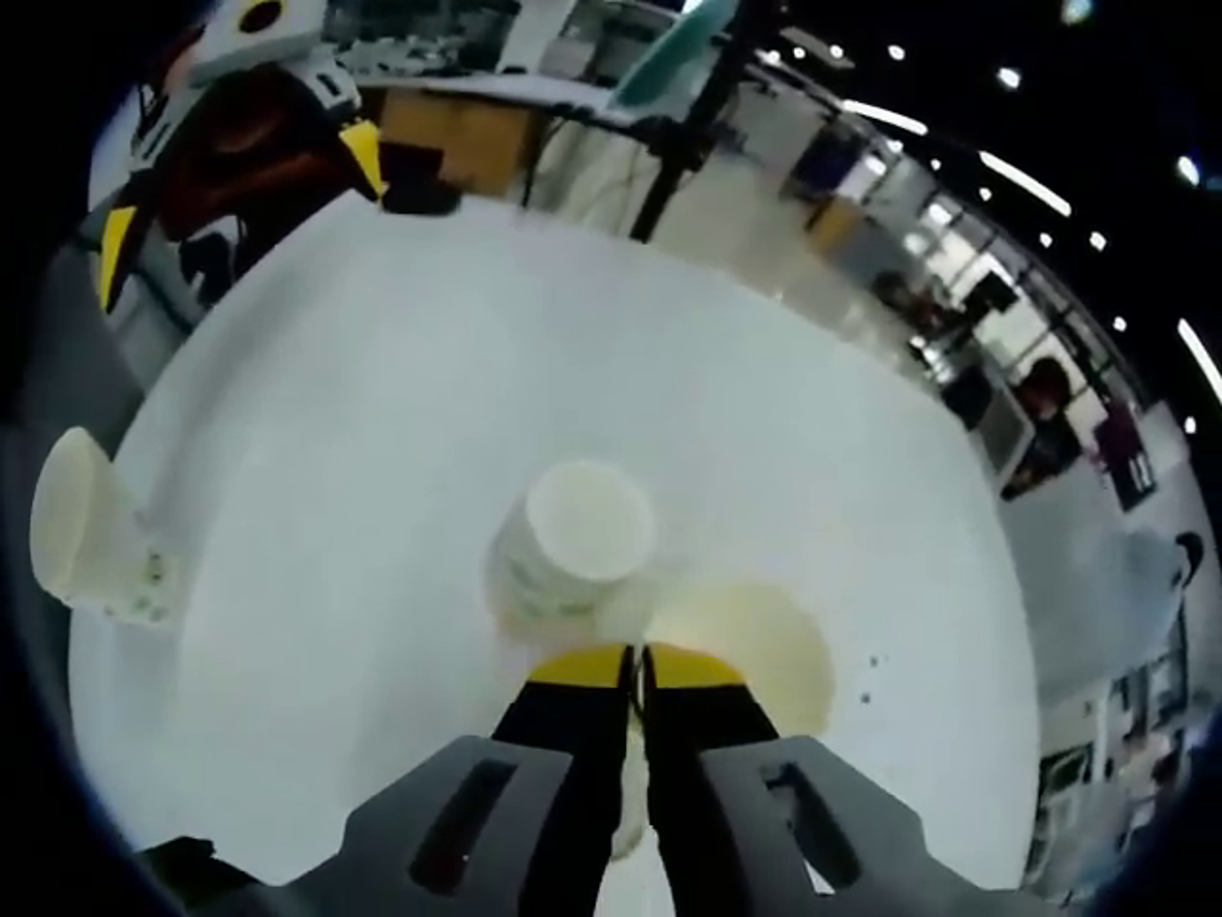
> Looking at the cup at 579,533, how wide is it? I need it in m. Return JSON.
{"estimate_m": 0.045}
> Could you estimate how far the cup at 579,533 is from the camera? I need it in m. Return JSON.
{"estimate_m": 0.139}
